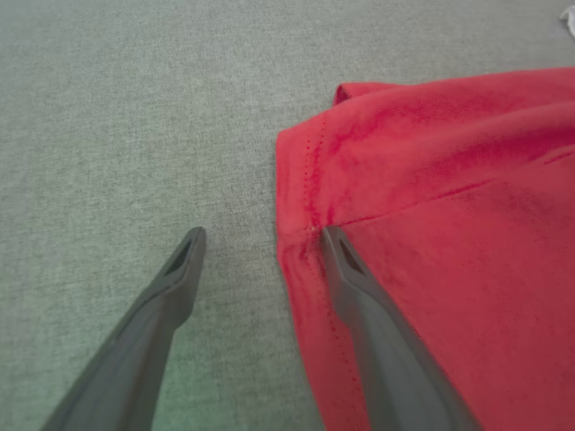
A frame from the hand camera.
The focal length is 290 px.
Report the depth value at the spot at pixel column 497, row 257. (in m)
0.110 m or so.
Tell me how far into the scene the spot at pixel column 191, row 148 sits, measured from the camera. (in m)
About 0.119 m.
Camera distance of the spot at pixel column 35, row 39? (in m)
Somewhere near 0.147 m.
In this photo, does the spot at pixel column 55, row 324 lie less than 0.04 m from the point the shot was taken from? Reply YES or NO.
NO
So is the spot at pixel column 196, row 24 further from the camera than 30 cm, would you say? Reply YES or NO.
NO
